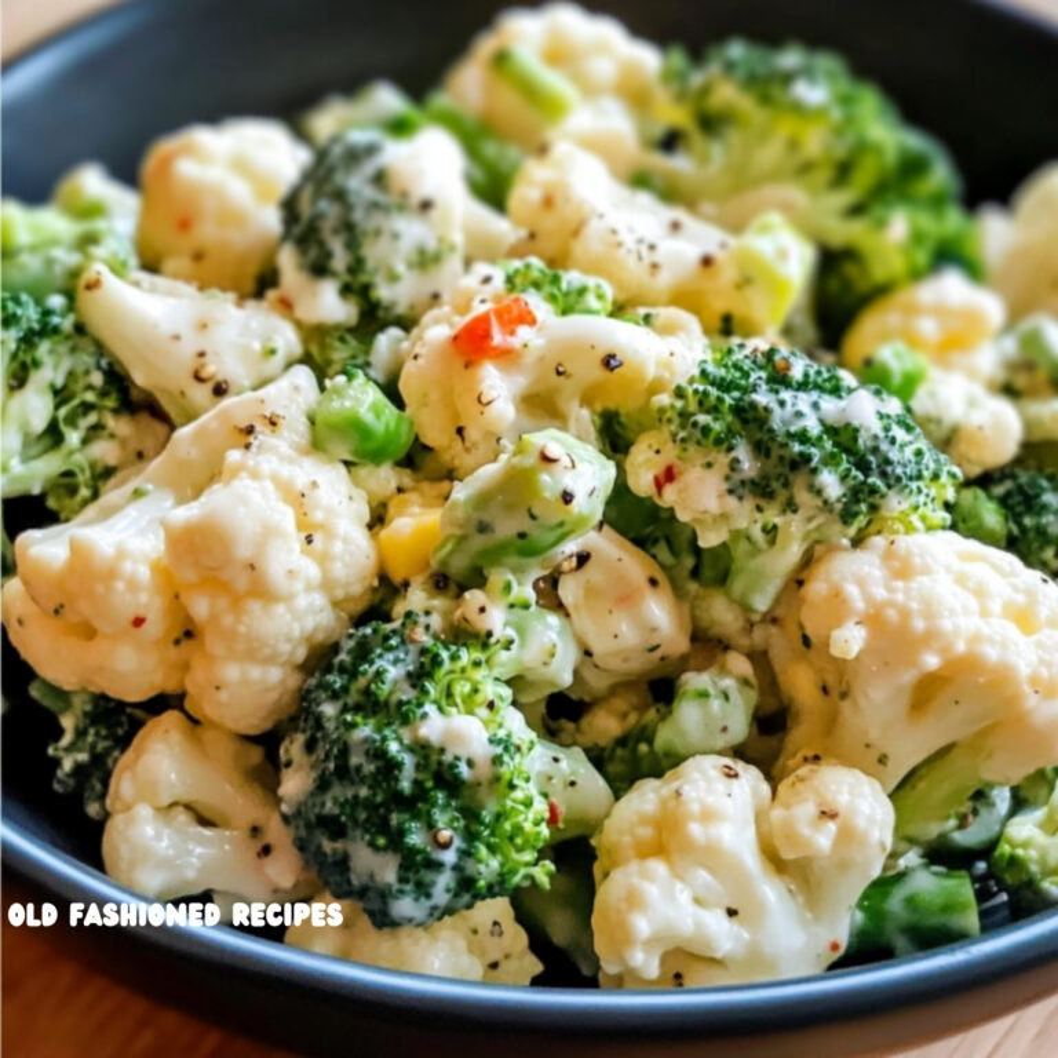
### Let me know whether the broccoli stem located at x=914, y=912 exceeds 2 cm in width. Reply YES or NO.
NO.

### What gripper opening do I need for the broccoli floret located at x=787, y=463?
About 3.7 cm.

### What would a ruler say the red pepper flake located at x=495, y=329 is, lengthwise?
About 1.0 cm.

